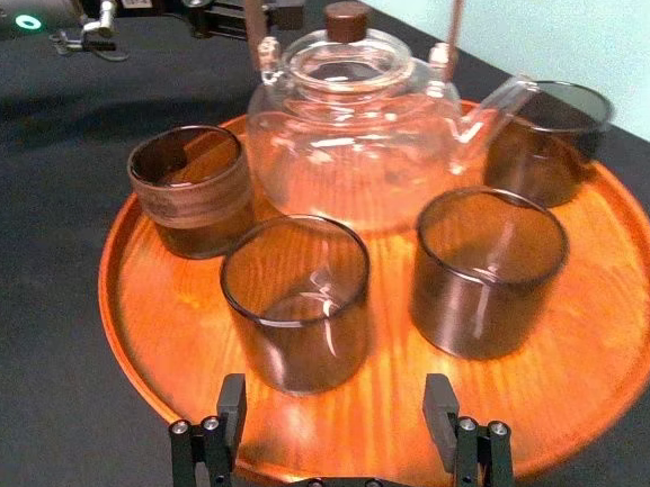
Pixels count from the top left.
Operator: Along the viewing direction, how far away is pixel (159, 39) in cm?
Robot: 60.5 cm
Operator: Between pixel (367, 56) and pixel (113, 458), what's the distance in cm?
Robot: 24.9 cm
Operator: distance camera pixel (177, 417)
Answer in cm.
Robot: 19.2 cm
Operator: how far away is pixel (367, 56) from the camera in this shot
Answer in cm.
Robot: 26.1 cm
Operator: Estimate the distance between the camera and pixel (210, 286). Answer in cm.
Robot: 26.6 cm
Operator: Give the 3D distance separating pixel (177, 417) and pixel (320, 432). Answer in cm.
Robot: 6.4 cm
Operator: which one closer to camera, pixel (113, 458) or pixel (33, 113)?
Robot: Pixel (113, 458)
Operator: Give the depth of pixel (320, 432) relative to the camera. Answer in cm.
Robot: 19.8 cm
